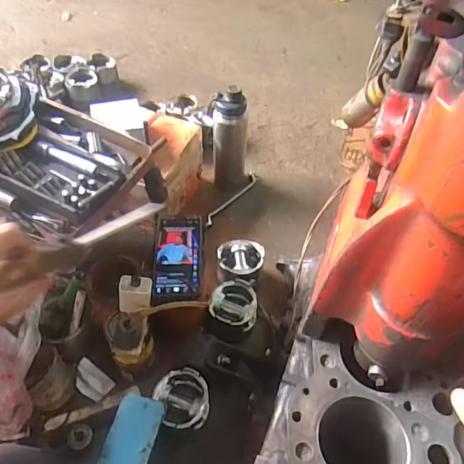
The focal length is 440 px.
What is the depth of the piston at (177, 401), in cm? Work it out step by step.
Endpoints: (184, 367), (184, 429)
Real size ≈ 10.5 cm
Size in pixels = 429 − 367 = 62 px
Depth = focal length × real size / size in pixels = 440 × 10.5 / 62 = 74.5 cm
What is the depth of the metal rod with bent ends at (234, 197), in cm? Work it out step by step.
Endpoints: (255, 175), (204, 226)
Real size ≈ 17.9 cm
Size in pixels = √((255 − 204)² + (226 − 175)²) = 72 px
Depth = focal length × real size / size in pixels = 440 × 17.9 / 72 = 109.4 cm
